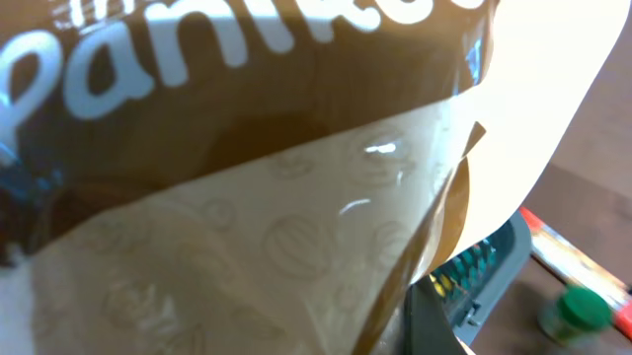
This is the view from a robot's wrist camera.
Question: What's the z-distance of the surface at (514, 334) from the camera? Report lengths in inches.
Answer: ~19.6 inches

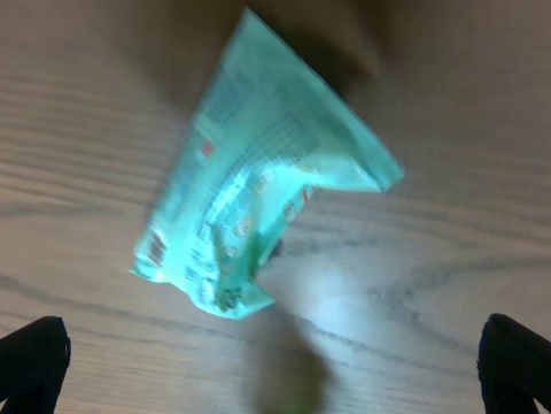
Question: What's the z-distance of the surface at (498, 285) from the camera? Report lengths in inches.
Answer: ~8.1 inches

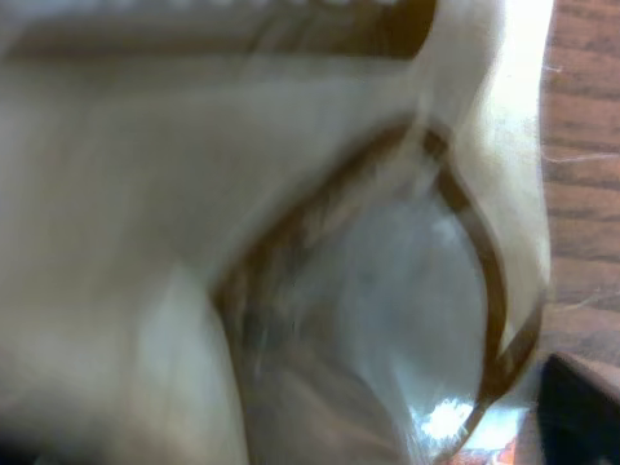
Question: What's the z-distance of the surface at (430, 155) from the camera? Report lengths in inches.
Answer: ~3.9 inches

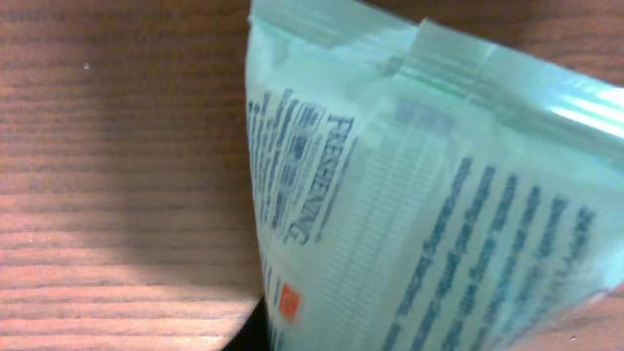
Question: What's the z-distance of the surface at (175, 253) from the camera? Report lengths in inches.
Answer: ~3.7 inches

